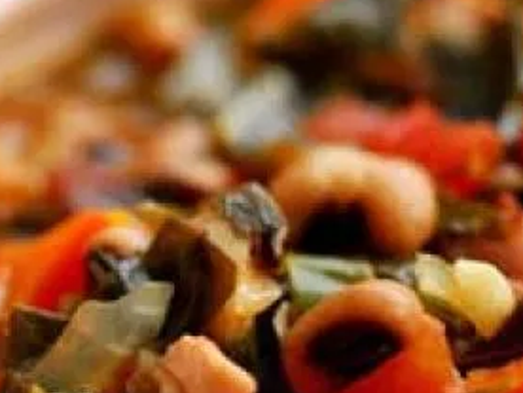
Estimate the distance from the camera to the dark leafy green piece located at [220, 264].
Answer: 197 mm
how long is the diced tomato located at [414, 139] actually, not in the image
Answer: 17 mm
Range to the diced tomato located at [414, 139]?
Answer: 226 mm
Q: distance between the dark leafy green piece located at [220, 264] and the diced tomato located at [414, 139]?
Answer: 36 mm
